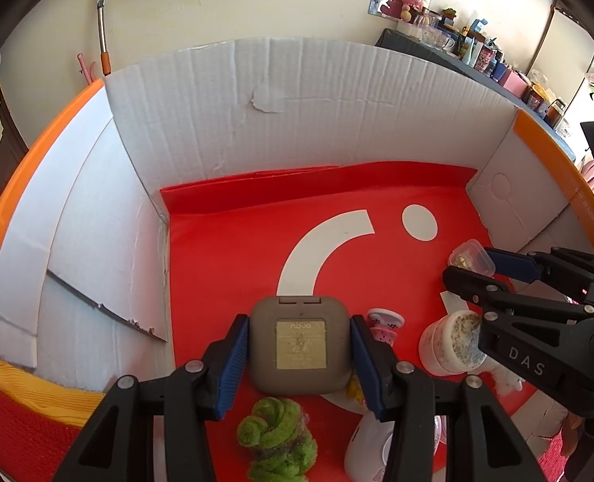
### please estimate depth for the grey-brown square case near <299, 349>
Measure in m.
0.097 metres.

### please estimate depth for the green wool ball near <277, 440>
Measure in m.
0.071 metres.

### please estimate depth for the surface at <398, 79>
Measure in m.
0.108 metres.

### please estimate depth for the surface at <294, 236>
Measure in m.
0.153 metres.

